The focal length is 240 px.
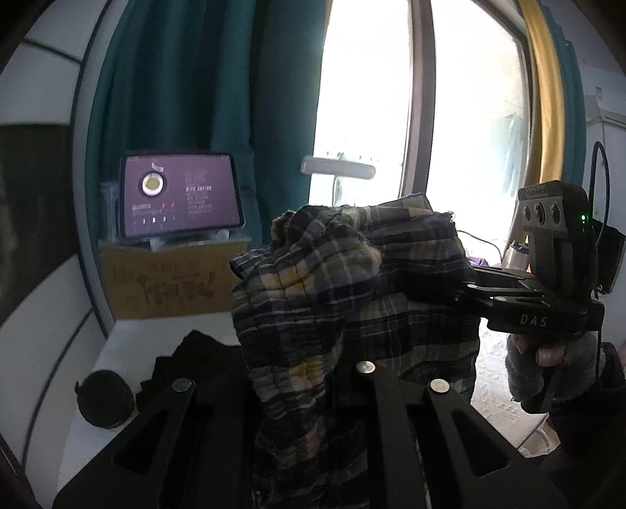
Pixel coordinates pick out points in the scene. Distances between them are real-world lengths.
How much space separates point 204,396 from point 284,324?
3.8 centimetres

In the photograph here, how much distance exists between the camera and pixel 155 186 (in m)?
0.343

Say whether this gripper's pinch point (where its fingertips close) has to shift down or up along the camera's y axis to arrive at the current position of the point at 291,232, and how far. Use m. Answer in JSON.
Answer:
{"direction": "up", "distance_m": 0.046}

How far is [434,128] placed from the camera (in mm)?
590

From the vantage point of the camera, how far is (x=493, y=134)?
66.1 centimetres

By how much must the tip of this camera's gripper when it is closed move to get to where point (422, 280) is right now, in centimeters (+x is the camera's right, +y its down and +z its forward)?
(8.1, -2.1, 3.2)

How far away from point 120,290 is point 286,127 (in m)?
0.428

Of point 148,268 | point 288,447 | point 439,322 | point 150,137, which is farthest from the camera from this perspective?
point 150,137

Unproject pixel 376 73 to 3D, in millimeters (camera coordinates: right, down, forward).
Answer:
(187, -537, 523)

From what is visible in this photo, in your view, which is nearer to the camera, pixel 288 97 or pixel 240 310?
pixel 240 310

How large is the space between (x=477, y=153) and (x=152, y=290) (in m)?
1.047

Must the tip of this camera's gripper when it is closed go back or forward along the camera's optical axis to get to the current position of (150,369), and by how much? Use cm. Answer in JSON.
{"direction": "forward", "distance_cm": 12.9}

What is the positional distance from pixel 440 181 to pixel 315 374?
2.624 feet

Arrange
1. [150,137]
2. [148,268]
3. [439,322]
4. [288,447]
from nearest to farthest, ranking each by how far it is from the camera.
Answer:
[288,447], [439,322], [148,268], [150,137]

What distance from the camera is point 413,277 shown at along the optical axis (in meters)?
0.166

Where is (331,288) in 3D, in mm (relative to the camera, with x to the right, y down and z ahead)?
(7, 10, 84)

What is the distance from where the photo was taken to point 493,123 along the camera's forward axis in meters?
0.643

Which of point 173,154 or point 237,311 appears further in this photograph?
point 173,154

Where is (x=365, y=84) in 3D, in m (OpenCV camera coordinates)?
(0.152, -0.492, 0.533)

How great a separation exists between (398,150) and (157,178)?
637 millimetres

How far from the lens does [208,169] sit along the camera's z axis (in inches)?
16.30

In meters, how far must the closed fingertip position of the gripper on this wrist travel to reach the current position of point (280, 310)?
0.056

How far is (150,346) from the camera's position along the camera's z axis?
11.82 inches

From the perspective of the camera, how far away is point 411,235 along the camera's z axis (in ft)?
0.523

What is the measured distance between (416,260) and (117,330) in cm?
45.5

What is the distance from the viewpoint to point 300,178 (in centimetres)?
48.2

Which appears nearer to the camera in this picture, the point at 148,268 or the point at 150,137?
the point at 148,268
